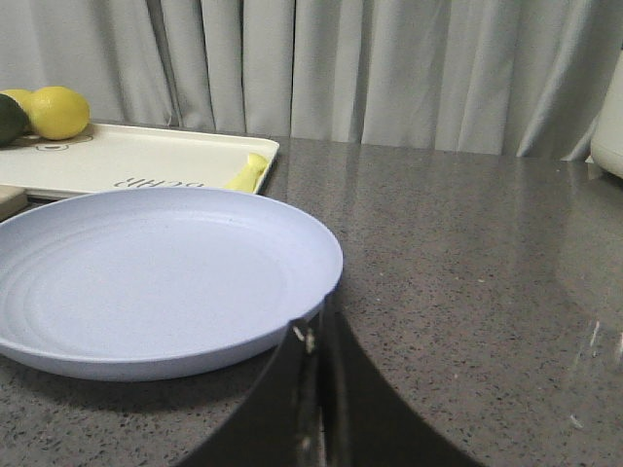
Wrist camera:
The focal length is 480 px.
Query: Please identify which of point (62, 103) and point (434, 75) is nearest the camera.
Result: point (62, 103)
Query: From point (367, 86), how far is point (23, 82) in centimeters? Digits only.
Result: 54.2
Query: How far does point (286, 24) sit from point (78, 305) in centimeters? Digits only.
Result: 54.1
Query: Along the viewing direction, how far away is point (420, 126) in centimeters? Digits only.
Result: 74.1
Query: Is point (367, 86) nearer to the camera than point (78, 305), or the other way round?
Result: point (78, 305)
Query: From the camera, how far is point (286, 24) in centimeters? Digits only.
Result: 70.1
